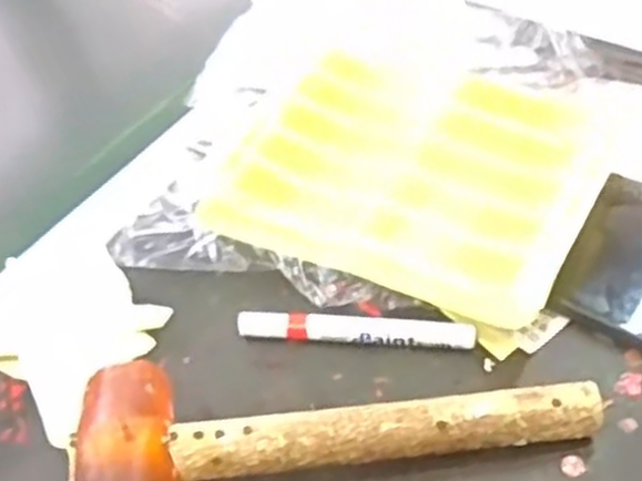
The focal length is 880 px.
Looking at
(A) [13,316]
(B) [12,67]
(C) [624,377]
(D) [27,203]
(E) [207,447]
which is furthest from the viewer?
(D) [27,203]

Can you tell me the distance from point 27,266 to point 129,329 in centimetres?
9.5

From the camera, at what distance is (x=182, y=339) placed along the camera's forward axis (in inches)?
21.60

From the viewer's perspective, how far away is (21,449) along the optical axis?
1.632 ft

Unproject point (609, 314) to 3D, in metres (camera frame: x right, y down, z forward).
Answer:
(0.177, 0.046, 0.531)

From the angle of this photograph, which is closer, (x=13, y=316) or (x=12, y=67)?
(x=13, y=316)

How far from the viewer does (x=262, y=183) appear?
0.56m

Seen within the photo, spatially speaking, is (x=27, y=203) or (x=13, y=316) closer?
(x=13, y=316)

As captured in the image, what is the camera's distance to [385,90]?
0.62 meters

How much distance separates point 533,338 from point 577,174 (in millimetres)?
105

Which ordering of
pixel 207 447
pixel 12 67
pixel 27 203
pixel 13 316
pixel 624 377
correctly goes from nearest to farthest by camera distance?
pixel 207 447 → pixel 624 377 → pixel 13 316 → pixel 12 67 → pixel 27 203

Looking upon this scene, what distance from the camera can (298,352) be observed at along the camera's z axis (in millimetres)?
535

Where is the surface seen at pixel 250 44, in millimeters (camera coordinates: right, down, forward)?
(-53, -147, 702)

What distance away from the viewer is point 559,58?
63.0 cm

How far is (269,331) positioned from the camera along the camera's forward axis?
0.54 metres

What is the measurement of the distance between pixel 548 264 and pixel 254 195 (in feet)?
0.60

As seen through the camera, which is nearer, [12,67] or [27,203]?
[12,67]

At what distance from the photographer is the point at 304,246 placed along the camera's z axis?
1.802 feet

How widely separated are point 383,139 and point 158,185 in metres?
0.16

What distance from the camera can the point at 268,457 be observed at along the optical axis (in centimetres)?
45.6

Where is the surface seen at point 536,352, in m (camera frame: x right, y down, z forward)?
(0.131, 0.069, 0.525)

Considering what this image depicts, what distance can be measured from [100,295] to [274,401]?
0.14m

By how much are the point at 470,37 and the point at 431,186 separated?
146mm
